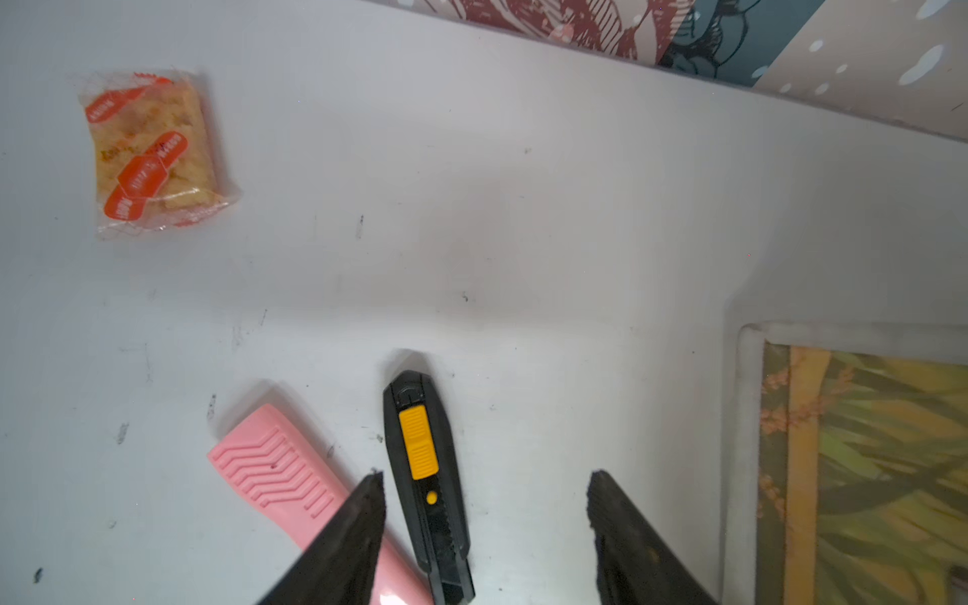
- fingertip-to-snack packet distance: 22.1 centimetres
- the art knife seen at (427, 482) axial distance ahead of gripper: 5.0 centimetres
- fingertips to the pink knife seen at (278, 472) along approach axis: 4.5 centimetres
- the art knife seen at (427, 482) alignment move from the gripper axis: Left by 2.7 centimetres, down by 6.7 centimetres
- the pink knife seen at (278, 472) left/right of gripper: Left
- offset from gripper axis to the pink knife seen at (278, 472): Left by 9.5 centimetres, down by 5.3 centimetres
